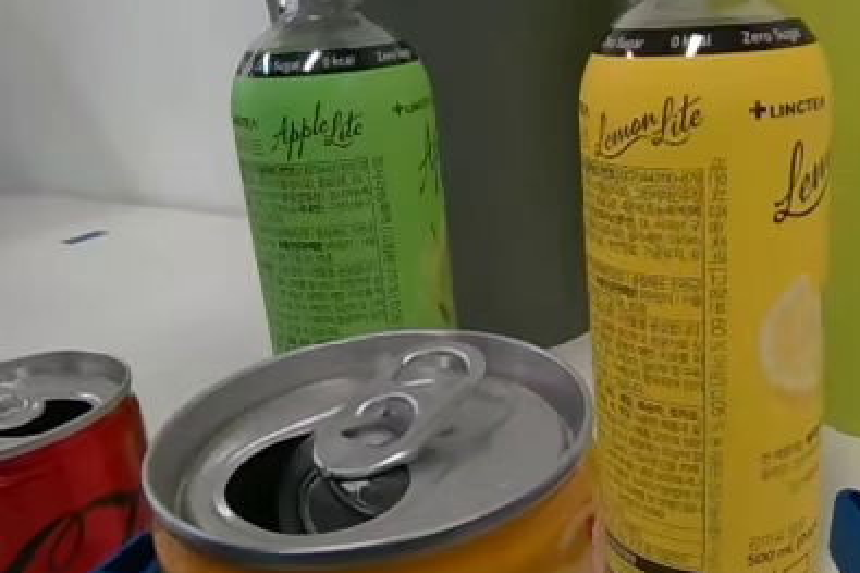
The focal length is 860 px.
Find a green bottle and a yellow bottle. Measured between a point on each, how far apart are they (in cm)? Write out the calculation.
Green bottle: pixel (345, 171), depth ≈ 25.5 cm
Yellow bottle: pixel (708, 253), depth ≈ 20.1 cm
Offset across the image ≈ 10.0 cm
Depth offset = 25.5 - 20.1 = 5.4 cm
Distance = sqrt(offset across the image^2 + depth offset^2) = sqrt(10.0^2 + 5.4^2) = 11.4 cm
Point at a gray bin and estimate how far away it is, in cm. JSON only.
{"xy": [510, 101], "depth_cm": 39.2}
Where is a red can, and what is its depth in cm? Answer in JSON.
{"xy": [64, 556], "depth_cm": 17.5}
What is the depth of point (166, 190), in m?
0.84
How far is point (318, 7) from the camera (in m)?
0.26
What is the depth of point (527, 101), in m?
0.40
